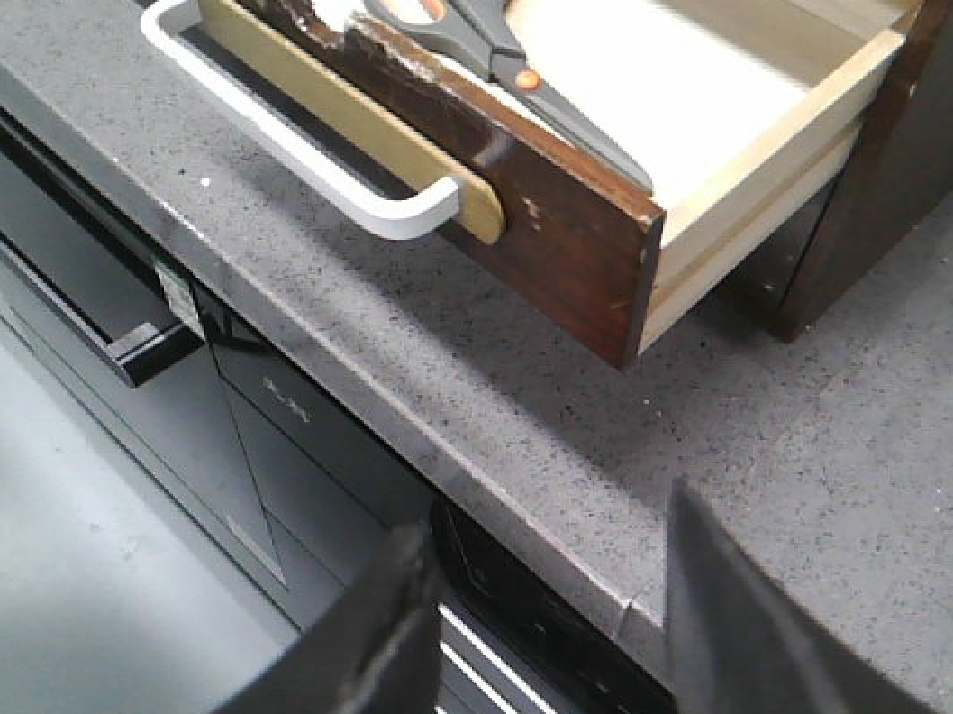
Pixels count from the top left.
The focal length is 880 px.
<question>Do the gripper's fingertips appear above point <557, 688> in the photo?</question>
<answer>yes</answer>
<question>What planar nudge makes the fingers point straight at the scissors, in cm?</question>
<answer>3.7 to the left and 6.1 up</answer>
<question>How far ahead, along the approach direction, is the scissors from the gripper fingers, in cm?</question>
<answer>33.2</answer>
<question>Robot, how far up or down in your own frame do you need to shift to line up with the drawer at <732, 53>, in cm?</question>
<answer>5.2 up</answer>
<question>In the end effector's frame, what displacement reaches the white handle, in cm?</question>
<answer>5.5 to the left, 0.4 up and 20.2 forward</answer>
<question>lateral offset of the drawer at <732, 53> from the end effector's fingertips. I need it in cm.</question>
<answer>8.4 to the right</answer>
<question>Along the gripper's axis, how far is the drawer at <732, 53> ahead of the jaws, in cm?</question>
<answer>34.1</answer>
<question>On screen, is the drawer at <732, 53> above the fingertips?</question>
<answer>yes</answer>
